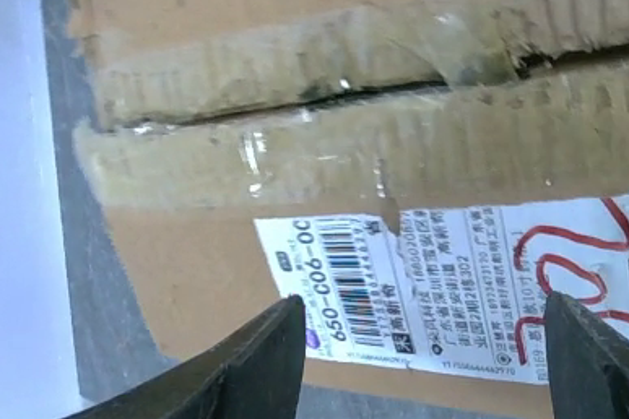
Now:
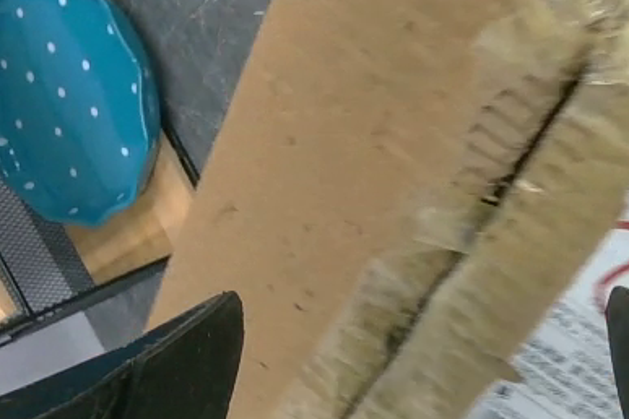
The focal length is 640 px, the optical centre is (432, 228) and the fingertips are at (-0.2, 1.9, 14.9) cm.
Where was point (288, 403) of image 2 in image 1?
[175, 57]
